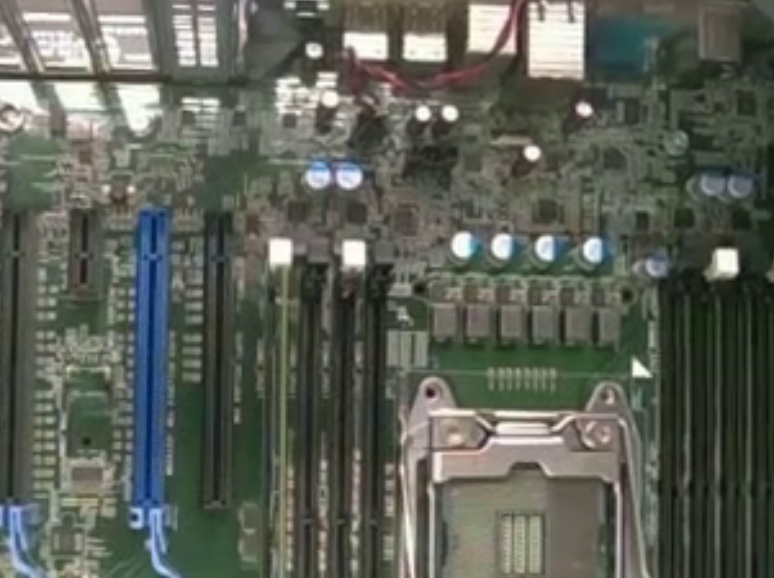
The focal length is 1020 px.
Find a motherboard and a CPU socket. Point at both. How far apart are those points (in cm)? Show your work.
Motherboard: pixel (302, 427), depth: about 31.4 cm
CPU socket: pixel (523, 545), depth: about 31.5 cm
Gap across the image: about 7.8 cm
Depth gap = 31.5 - 31.4 = 0.1 cm
Distance = sqrt(gap across the image^2 + depth gap^2) = sqrt(7.8^2 + 0.1^2) = 7.8 cm
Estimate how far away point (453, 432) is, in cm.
31.3
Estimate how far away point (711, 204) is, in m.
0.32
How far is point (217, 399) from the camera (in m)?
0.31
